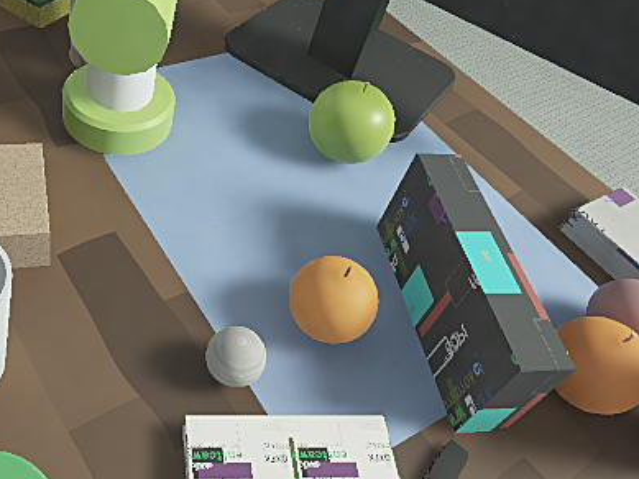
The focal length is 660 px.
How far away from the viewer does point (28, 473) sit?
0.269 metres

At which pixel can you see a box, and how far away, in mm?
(628, 237), 623 mm

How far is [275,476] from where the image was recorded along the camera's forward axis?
40.4cm

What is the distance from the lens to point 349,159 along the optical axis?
0.598 metres

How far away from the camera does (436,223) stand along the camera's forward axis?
497 millimetres

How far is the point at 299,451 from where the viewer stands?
0.418m

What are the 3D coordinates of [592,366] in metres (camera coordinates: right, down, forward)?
(0.176, 0.083, 0.484)

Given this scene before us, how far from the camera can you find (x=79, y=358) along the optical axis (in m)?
0.427

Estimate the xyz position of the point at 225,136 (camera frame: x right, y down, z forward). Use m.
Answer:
(-0.086, -0.095, 0.605)

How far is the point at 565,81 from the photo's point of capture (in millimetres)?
2321

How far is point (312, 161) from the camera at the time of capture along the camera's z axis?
61.6 centimetres
